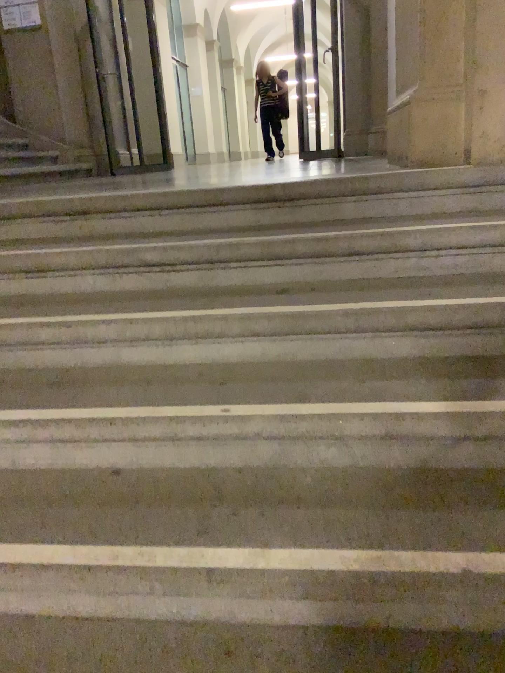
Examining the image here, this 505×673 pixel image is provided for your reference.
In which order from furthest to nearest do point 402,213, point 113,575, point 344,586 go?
point 402,213, point 113,575, point 344,586

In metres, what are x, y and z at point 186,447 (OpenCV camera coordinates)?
(-0.16, 0.29, 1.39)

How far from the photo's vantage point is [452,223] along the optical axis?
70.2 inches

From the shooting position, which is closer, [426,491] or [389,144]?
[426,491]

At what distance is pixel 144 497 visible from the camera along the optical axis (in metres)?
1.29

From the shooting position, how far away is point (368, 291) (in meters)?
1.75

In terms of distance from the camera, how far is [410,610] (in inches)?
42.6

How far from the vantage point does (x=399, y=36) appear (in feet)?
8.61

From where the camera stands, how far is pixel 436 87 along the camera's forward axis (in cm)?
208

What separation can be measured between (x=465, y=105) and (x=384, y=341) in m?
1.00

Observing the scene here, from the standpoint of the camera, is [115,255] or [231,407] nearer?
[231,407]

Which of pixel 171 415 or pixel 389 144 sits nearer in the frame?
pixel 171 415

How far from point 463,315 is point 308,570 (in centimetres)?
84

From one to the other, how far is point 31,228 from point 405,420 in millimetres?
1575

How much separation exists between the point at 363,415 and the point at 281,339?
1.28 ft

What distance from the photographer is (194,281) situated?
184 centimetres

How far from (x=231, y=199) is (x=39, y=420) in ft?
3.69

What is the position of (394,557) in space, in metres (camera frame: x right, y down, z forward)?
(0.26, 0.42, 1.02)

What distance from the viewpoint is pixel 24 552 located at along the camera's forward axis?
112cm

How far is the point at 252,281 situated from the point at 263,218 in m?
0.34

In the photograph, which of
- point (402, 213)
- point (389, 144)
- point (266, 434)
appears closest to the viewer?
point (266, 434)

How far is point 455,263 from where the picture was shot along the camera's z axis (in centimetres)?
176

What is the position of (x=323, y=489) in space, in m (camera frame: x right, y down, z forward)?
(0.16, 0.36, 1.26)
